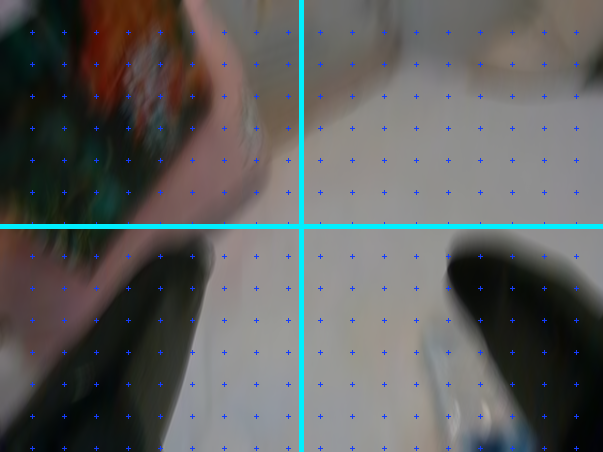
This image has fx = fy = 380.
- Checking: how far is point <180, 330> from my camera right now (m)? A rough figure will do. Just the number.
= 0.08
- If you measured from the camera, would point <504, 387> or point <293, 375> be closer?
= point <504, 387>
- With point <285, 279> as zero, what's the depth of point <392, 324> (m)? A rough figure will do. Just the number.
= -0.05
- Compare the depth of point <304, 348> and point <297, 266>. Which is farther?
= point <297, 266>
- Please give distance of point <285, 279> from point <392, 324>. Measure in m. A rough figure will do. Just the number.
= 0.11
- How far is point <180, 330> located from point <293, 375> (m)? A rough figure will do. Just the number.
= 0.21
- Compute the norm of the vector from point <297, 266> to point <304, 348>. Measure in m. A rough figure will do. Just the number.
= 0.10
